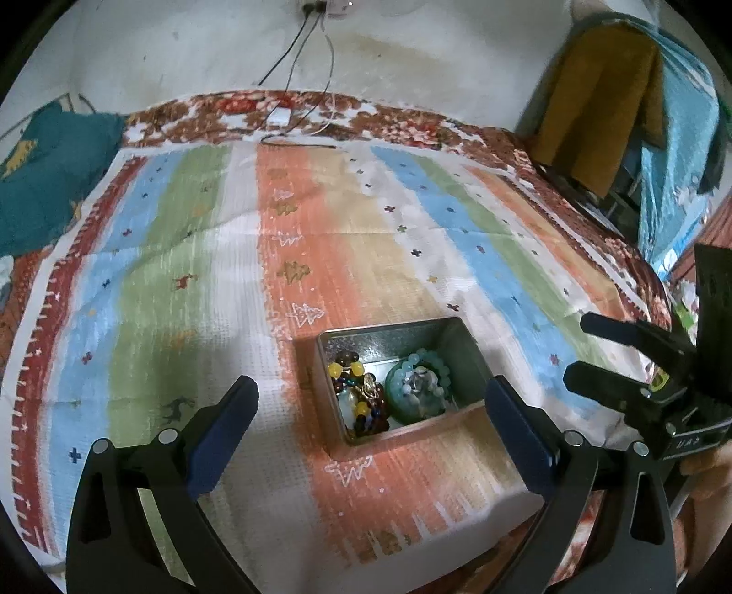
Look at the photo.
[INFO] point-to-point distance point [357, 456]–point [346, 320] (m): 0.152
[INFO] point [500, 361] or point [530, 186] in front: point [500, 361]
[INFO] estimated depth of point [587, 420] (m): 0.278
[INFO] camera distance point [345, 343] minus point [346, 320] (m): -0.077
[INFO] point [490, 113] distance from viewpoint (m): 1.057
